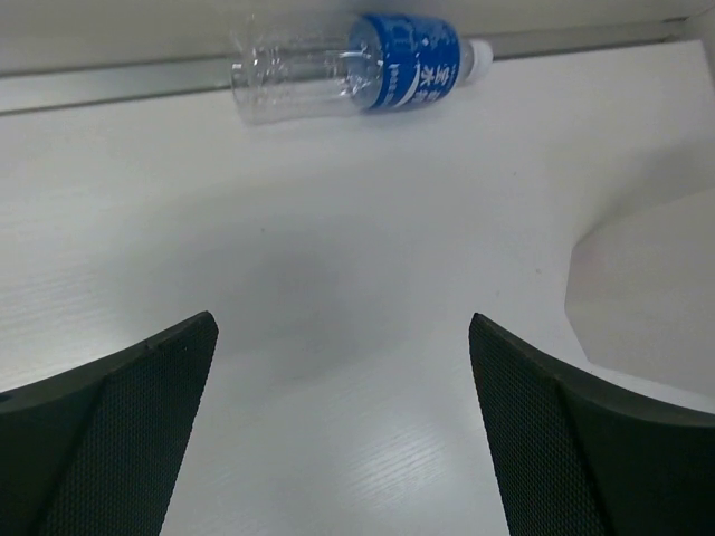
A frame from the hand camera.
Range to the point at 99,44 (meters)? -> 0.272 m
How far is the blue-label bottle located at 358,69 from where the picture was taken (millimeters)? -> 326 mm
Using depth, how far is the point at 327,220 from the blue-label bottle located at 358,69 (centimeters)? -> 11.4 cm
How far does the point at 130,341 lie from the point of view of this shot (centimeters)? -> 27.4 cm
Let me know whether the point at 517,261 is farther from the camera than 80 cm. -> no
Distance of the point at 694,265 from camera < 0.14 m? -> no
